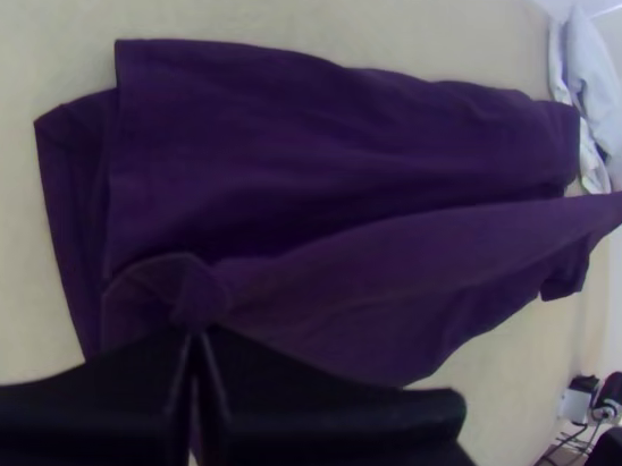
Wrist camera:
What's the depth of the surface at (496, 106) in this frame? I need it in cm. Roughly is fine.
34 cm
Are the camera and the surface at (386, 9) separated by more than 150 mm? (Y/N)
Y
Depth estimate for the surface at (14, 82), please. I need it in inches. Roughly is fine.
6 in
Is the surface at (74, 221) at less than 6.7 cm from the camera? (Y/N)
N
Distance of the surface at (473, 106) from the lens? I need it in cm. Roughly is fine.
32 cm
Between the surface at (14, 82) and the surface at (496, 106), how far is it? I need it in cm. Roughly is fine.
39 cm
